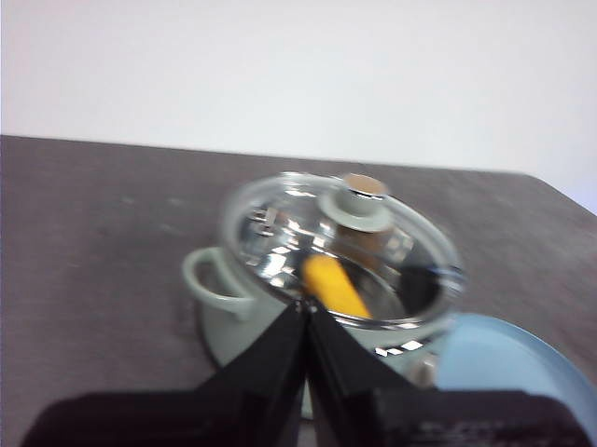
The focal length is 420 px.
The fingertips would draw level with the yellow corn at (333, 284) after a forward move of 27 centimetres.
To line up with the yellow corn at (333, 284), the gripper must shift right.
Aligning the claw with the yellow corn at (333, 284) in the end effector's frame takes 3 centimetres right and 14 centimetres down.
